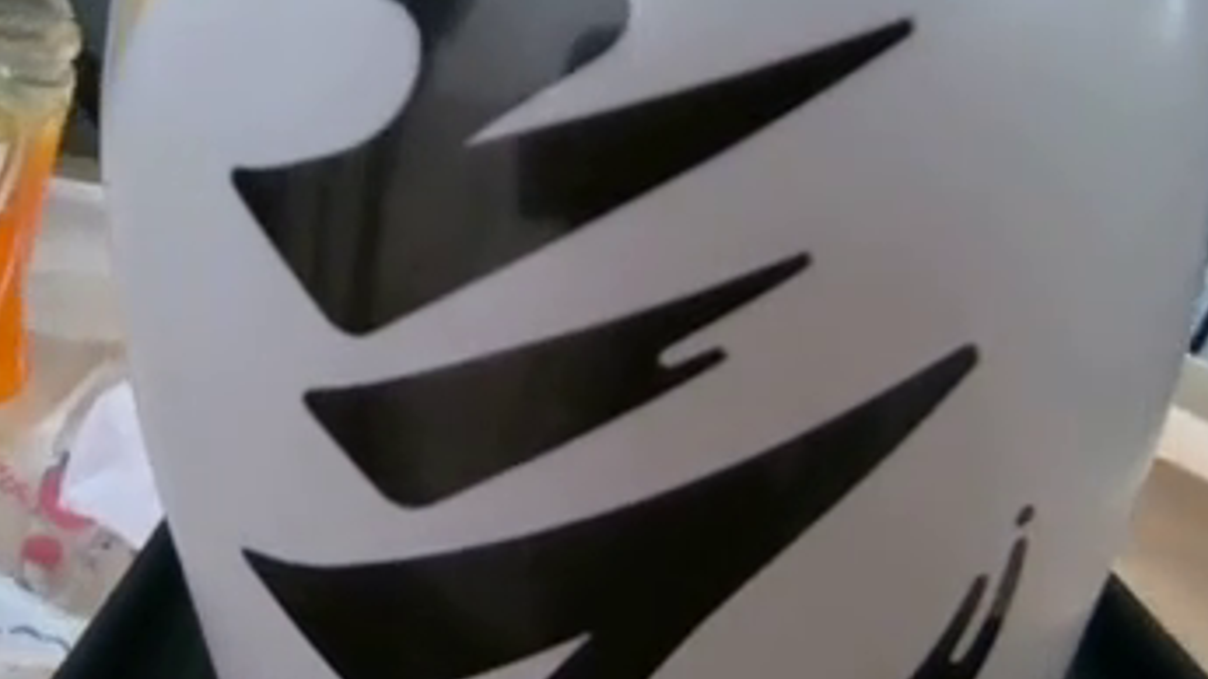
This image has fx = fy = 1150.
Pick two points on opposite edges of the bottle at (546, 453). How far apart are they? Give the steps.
Physical span ≈ 6.2 cm
Edges: (152, 453), (1150, 453)
Apparent span = 1150 - 152 = 998 px
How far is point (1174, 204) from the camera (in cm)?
6.1
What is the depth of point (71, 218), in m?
0.487
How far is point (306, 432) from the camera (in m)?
0.064
